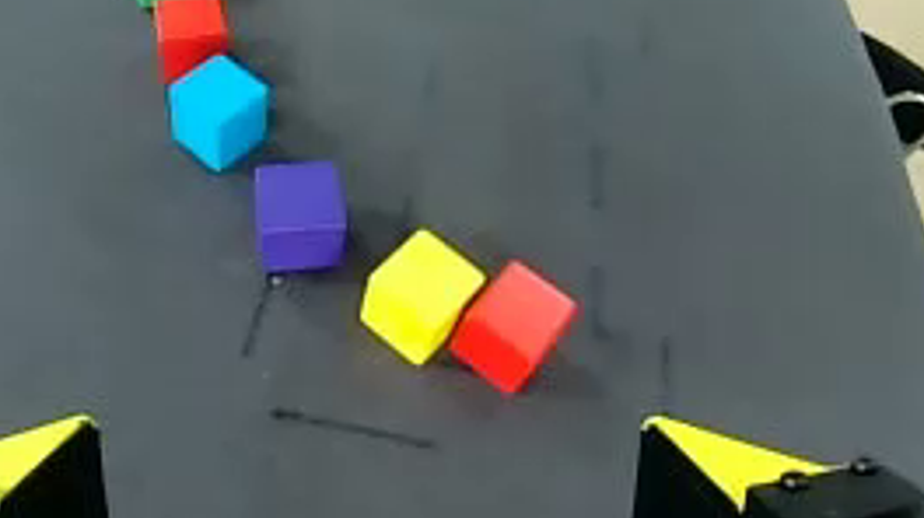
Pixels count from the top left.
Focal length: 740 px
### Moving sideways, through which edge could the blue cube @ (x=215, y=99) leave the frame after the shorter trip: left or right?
left

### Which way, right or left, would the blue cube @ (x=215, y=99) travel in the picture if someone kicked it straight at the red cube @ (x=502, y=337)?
right

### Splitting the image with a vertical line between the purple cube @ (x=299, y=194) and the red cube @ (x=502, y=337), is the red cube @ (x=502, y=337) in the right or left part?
right

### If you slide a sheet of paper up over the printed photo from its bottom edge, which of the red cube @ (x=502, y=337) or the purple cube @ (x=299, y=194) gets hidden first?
the red cube

